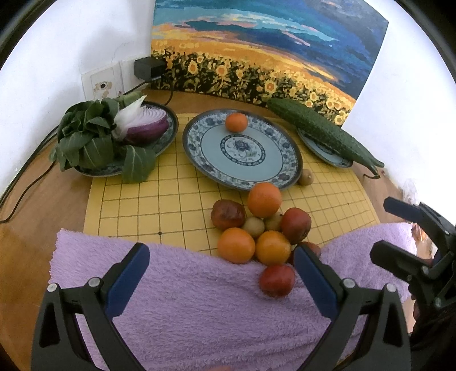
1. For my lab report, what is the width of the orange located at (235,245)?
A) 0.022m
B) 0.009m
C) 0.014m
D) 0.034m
D
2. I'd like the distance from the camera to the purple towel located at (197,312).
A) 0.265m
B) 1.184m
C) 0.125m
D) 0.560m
C
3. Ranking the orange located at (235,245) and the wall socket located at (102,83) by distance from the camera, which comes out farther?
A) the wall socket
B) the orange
A
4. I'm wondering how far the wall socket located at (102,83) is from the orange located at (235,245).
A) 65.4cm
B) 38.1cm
B
